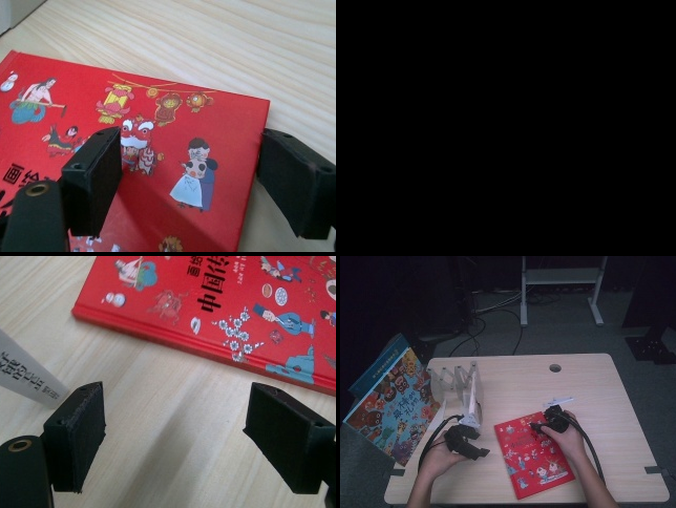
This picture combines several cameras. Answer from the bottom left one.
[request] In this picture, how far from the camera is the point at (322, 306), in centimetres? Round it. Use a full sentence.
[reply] From where the picture was taken, the point at (322, 306) is about 19 centimetres away.
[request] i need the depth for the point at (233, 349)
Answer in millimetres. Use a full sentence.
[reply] The depth of the point at (233, 349) is 164 millimetres.
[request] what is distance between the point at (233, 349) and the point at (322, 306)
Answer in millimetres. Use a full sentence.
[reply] The segment joining the point at (233, 349) and the point at (322, 306) has a length of 88 millimetres.
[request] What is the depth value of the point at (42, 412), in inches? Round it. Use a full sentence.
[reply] Seen from the camera, the point at (42, 412) lies at a depth of 5 inches.
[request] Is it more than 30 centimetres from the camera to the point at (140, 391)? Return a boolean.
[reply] False
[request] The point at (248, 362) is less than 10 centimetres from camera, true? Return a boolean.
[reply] False
